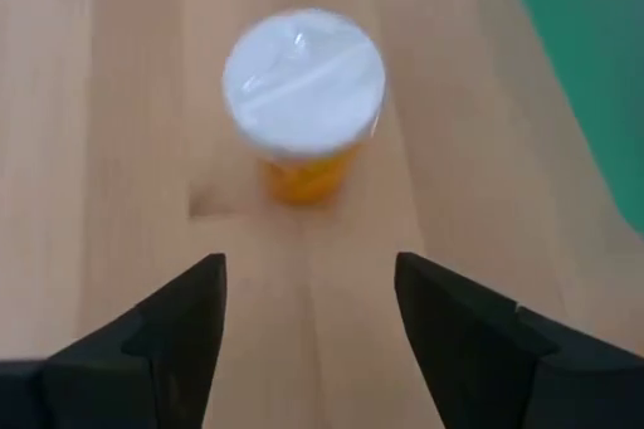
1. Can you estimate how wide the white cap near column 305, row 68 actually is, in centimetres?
Roughly 4.4 cm.
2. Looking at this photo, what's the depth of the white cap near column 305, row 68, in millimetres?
It's about 111 mm away.
